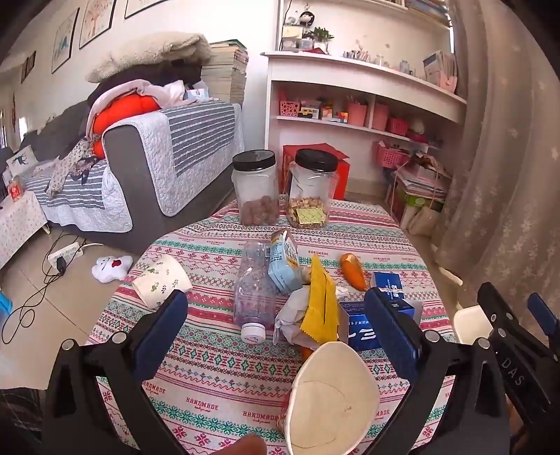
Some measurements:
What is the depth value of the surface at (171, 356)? 236 millimetres.
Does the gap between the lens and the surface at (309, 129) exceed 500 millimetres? Yes.
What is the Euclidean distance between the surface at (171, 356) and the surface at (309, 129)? 1262 millimetres.
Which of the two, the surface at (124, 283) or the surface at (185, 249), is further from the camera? The surface at (185, 249).
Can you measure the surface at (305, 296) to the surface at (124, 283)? 331 millimetres.
